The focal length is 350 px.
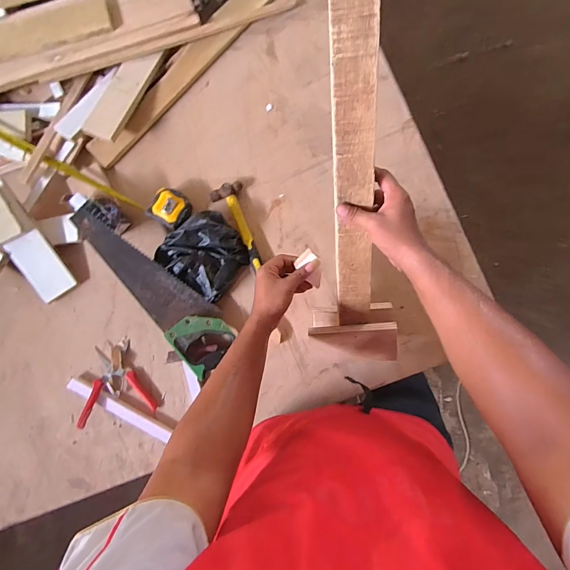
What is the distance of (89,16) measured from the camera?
77.8cm

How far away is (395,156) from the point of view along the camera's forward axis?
30.27 inches

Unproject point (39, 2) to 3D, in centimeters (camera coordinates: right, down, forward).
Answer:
(-54.9, -63.1, 77.9)

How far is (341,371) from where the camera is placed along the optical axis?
0.720 meters

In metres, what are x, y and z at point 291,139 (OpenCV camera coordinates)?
(0.015, -0.330, 0.790)

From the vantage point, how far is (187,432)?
0.421 m

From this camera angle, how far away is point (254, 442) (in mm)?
603

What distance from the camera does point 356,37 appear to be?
384 millimetres

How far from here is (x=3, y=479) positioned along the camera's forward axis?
74.1cm

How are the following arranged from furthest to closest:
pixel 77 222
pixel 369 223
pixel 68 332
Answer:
pixel 68 332
pixel 77 222
pixel 369 223

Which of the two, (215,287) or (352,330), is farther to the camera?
(215,287)

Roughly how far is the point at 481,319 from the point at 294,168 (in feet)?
1.758

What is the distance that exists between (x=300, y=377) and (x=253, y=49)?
2.460ft

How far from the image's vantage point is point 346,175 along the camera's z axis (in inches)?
18.85

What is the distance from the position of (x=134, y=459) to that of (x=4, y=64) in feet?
2.976

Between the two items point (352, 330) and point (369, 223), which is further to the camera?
point (352, 330)

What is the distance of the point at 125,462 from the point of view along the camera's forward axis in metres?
0.731

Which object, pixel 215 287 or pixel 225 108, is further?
pixel 225 108

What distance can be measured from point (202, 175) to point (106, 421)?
22.78 inches

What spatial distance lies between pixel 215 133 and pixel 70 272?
1.492ft

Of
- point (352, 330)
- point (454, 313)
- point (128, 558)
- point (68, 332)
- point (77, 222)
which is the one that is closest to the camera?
point (128, 558)

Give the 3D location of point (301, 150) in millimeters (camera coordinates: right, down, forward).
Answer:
(37, -302, 783)

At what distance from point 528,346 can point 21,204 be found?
947 millimetres
